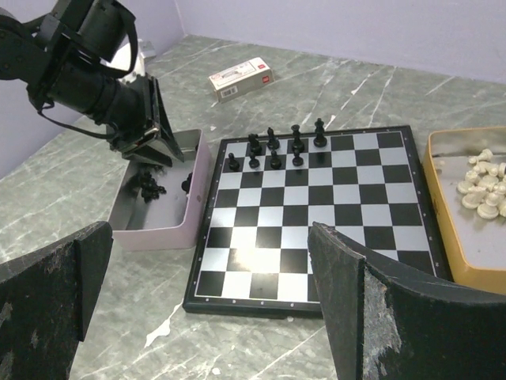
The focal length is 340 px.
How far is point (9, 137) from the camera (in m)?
0.693
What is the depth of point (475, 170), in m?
0.405
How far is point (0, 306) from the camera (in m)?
0.077
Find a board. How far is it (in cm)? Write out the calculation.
Location: (356, 188)
Edges: (200, 233), (434, 216)
Size in the image = sqrt((434 - 200)^2 + (233 - 216)^2) = 235 px
Real size ≈ 28.1 cm
Depth = focal length * real size / size in the image = 340 * 28.1 / 235 = 40.7 cm
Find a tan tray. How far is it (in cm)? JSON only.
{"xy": [498, 249], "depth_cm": 36.1}
